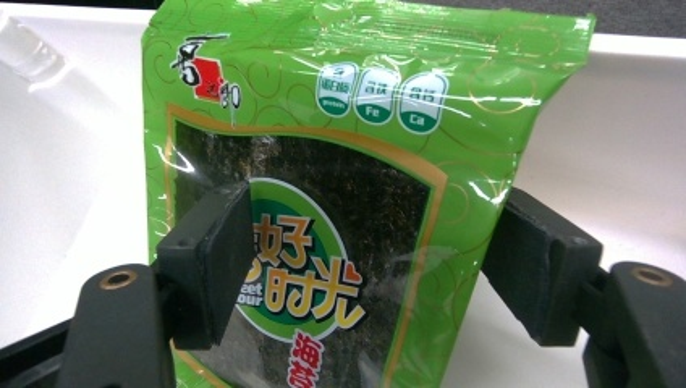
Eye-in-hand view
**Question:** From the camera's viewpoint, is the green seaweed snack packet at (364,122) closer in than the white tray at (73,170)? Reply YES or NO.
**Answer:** YES

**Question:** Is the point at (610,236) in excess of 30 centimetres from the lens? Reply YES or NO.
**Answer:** NO

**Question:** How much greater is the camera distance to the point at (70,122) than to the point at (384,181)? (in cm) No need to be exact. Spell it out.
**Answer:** Nine centimetres

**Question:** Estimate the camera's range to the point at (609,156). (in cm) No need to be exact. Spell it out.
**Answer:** Ten centimetres

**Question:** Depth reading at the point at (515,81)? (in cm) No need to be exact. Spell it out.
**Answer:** Seven centimetres

